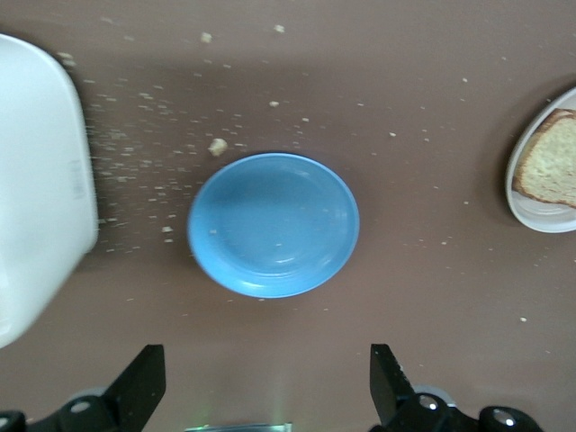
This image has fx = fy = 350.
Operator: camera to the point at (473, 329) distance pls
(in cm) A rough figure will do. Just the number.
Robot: 58
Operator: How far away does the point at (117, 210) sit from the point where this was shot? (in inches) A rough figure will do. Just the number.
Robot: 16
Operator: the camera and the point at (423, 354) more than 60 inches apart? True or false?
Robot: False.
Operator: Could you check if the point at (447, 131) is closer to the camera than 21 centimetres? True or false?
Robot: False.
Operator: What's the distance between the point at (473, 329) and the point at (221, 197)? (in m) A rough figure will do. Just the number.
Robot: 0.47
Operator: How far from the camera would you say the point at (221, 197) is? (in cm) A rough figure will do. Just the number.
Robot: 40
